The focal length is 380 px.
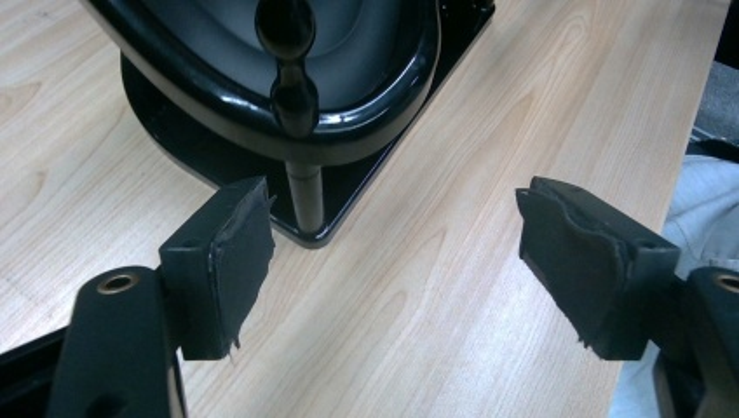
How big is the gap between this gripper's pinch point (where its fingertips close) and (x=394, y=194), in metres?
0.141

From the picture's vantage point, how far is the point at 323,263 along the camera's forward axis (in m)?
0.224

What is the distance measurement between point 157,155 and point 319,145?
16.1 centimetres

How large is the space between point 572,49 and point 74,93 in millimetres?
391

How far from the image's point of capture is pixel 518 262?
0.236 m

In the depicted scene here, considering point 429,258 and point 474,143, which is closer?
point 429,258

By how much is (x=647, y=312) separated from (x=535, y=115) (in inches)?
9.76

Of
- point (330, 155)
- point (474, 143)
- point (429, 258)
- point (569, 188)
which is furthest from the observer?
point (474, 143)

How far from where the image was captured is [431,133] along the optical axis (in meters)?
0.273

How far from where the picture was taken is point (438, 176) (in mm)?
257

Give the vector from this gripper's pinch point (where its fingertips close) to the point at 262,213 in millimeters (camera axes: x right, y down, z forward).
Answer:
(-32, 6, -12)

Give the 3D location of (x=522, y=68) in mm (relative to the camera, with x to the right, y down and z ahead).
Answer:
(125, -116, 310)

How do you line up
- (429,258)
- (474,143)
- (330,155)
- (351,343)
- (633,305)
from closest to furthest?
(633,305), (330,155), (351,343), (429,258), (474,143)

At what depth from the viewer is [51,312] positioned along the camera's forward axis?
0.200 metres

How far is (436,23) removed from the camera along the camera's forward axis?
16.5 cm

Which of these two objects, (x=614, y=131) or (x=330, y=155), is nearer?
(x=330, y=155)

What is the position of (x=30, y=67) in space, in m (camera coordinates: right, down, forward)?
(-0.241, -0.101, 0.267)

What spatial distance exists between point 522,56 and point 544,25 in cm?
5.1

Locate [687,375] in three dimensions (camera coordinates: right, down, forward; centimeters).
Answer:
(5.2, 2.7, 6.1)

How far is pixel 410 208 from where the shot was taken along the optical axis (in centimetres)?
24.5

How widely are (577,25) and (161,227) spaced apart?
1.242 ft

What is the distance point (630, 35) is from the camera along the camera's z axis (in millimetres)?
340

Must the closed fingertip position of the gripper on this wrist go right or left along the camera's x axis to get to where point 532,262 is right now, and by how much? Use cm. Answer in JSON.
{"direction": "right", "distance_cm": 3.8}

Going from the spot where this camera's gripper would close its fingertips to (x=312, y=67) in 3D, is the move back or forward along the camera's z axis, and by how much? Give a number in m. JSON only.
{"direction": "forward", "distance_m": 0.045}

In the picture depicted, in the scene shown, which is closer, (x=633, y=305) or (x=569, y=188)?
(x=633, y=305)

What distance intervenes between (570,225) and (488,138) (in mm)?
206

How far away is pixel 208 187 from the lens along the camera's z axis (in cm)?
24.1
